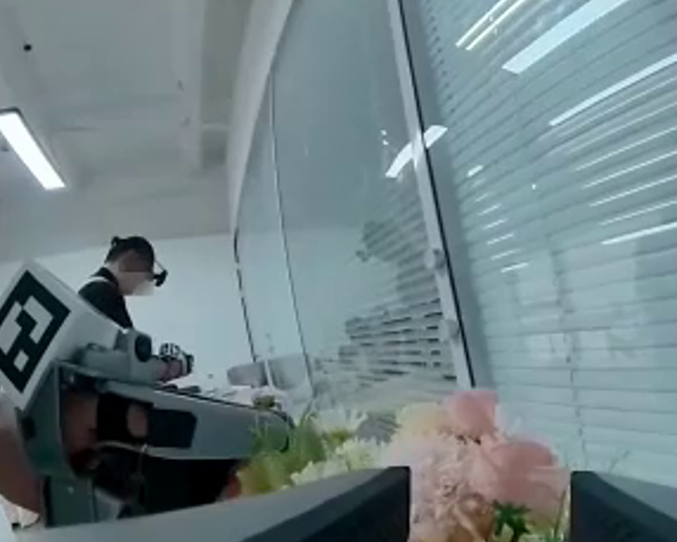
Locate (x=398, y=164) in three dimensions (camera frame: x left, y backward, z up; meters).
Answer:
(-0.102, -0.652, 0.196)

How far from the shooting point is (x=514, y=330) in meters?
0.420

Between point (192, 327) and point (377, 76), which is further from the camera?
point (192, 327)

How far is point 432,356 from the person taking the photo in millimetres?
618

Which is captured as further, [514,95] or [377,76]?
[377,76]

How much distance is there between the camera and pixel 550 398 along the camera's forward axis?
14.50 inches

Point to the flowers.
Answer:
[467, 493]

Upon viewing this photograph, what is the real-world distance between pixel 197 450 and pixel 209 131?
3907 mm

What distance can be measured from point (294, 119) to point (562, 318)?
48.26 inches

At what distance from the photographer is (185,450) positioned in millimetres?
186

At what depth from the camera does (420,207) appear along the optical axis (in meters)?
0.597

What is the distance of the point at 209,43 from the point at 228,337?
2761mm

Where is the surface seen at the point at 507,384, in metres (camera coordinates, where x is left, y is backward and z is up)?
(-0.227, -0.443, -0.161)

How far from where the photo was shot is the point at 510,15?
14.82 inches

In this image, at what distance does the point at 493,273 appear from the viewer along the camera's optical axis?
1.479 ft

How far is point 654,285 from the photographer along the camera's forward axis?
9.18 inches

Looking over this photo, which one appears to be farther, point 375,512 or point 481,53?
point 481,53

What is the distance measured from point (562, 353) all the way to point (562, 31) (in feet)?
1.238
